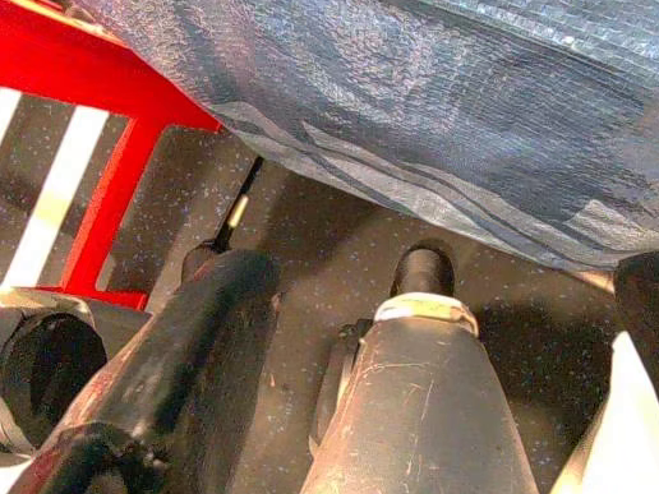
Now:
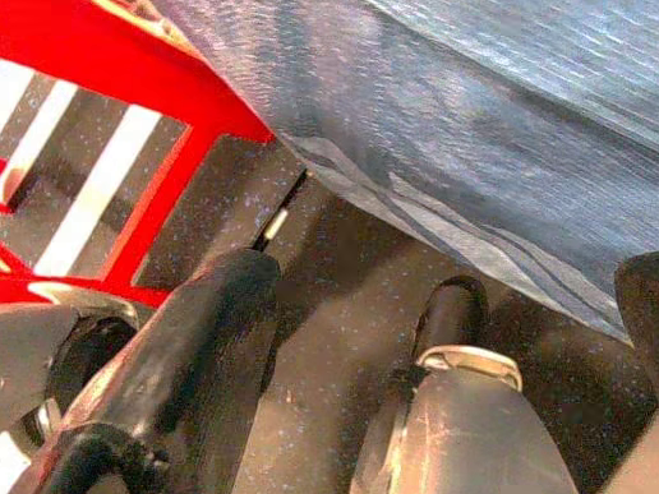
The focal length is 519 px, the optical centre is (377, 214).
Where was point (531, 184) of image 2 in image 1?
[416, 100]
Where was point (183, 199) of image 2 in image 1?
[141, 198]
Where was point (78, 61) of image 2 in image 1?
out of view
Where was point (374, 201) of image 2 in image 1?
[311, 163]
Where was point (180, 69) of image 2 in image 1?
[110, 61]
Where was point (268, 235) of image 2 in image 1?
[232, 223]
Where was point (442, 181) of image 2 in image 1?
[344, 119]
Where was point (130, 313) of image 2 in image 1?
[83, 309]
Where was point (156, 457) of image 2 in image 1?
on the gripper
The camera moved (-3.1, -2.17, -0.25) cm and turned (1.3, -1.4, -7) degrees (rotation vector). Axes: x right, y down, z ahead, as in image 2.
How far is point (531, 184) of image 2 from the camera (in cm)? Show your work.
Match in image 1: (416, 100)
Lens distortion: small
Corrected for the turn = (416, 100) rotated by (-1.3, 1.4, 7) degrees = (441, 118)
Parallax in x = 441 - 531 = -90 px
Pixels from centre = 441 - 377 = 64 px
Depth = (focal length * move right - pixels from centre * move ahead) / parallax = (519 * (-3.1) - 64 * (-0.25)) / (-90) = (-1608.9 - (-16)) / (-90) = -1592.9 / (-90) = 17.7 cm
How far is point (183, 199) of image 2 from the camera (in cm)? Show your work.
Match in image 1: (141, 198)
Lens distortion: small
Corrected for the turn = (141, 198) rotated by (-1.3, 1.4, 7) degrees = (159, 182)
Parallax in x = 159 - 183 = -24 px
Pixels from centre = 159 - 377 = -218 px
Depth = (focal length * move right - pixels from centre * move ahead) / parallax = (519 * (-3.1) - (-218) * (-0.25)) / (-24) = (-1608.9 - 54.5) / (-24) = -1663.4 / (-24) = 69.3 cm
